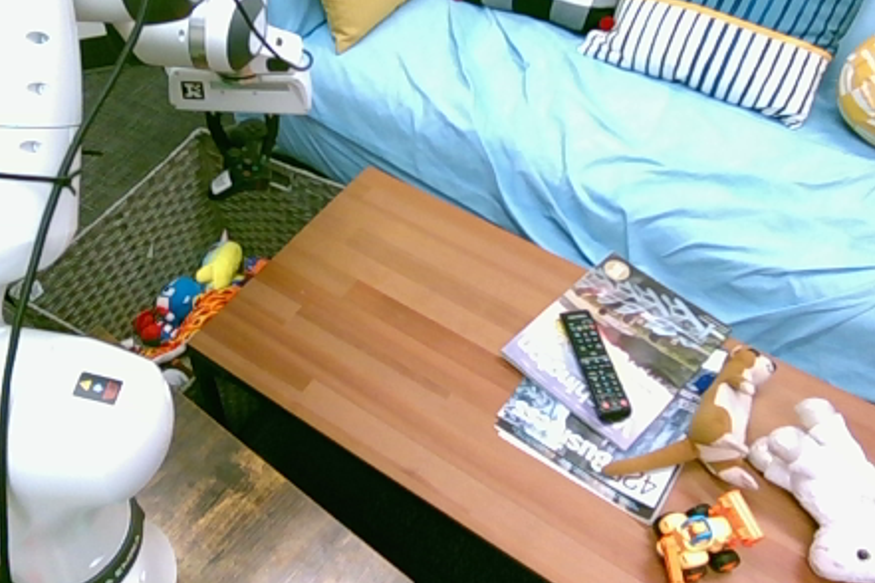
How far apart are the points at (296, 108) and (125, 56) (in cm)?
26.7
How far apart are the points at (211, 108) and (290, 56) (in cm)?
15.1
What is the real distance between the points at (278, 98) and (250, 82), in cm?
4.5
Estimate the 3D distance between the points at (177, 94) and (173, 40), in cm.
20.0
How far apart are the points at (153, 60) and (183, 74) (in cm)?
14.7
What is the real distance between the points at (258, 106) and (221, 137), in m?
0.091
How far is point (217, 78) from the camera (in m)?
1.083
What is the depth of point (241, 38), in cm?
90.5
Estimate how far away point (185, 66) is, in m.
0.941
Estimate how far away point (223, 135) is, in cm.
116.0
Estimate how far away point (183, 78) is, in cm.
108.2
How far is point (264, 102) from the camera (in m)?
1.105
